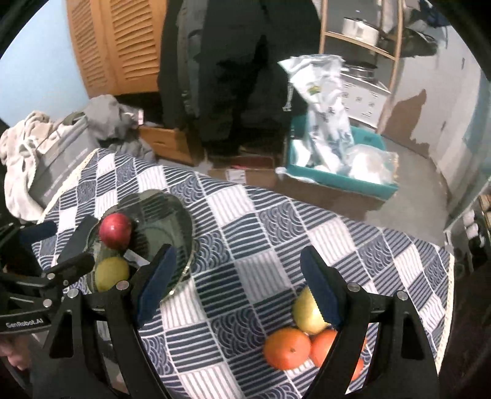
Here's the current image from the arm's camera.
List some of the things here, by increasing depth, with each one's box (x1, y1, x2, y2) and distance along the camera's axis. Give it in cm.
orange fruit: [263, 327, 311, 370]; 18.0 cm
yellow pear: [292, 286, 329, 335]; 20.7 cm
green fruit: [95, 257, 130, 292]; 24.3 cm
red apple: [99, 213, 132, 250]; 29.3 cm
dark glass bowl: [86, 190, 195, 299]; 37.0 cm
white plastic bag: [279, 55, 354, 173]; 39.5 cm
white plastic bag: [345, 144, 398, 184]; 45.1 cm
teal plastic bin: [286, 115, 398, 200]; 57.0 cm
cardboard box: [208, 154, 279, 189]; 73.0 cm
wooden drawer: [139, 126, 203, 165]; 87.2 cm

